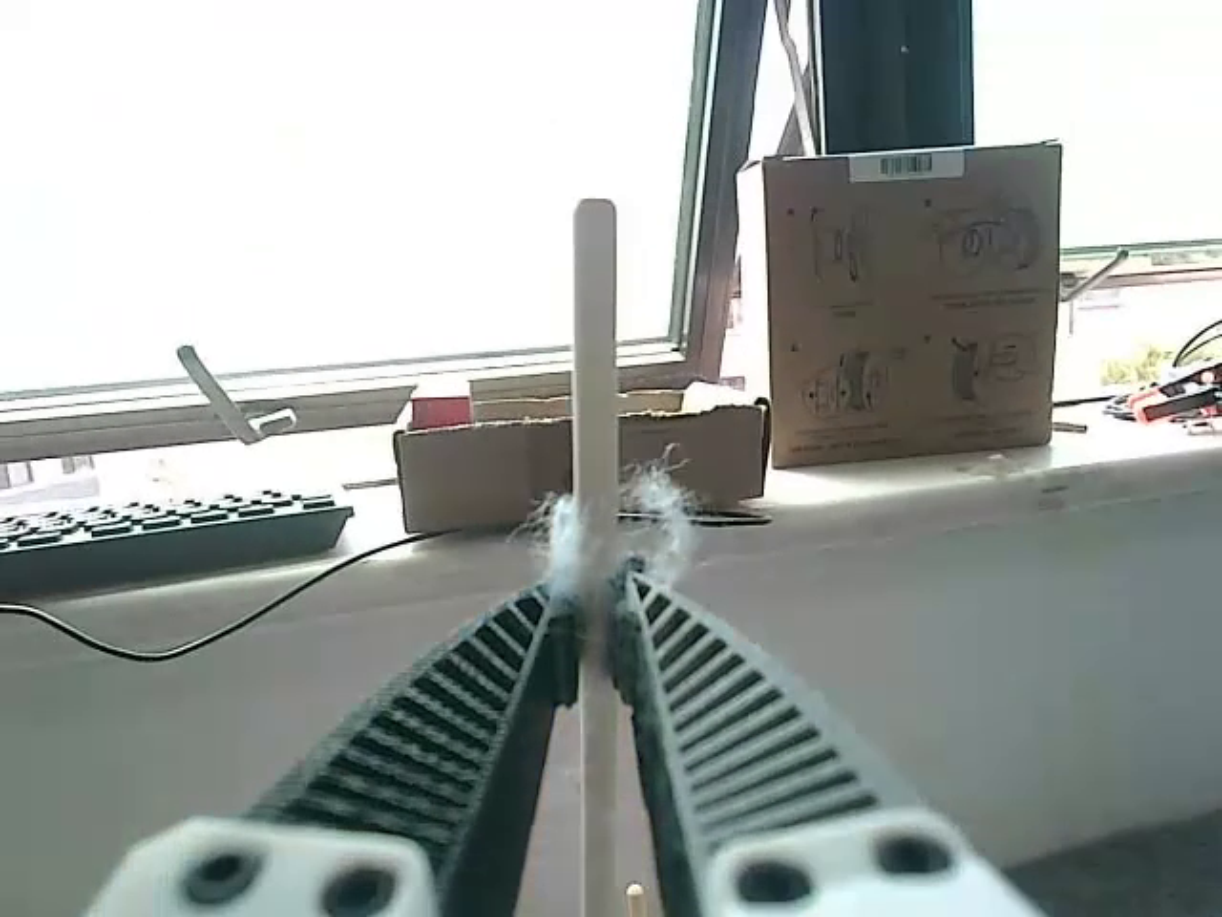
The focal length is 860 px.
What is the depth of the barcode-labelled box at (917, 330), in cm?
52.2
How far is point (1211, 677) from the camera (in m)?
0.579
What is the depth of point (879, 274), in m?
0.523
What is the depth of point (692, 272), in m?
0.807
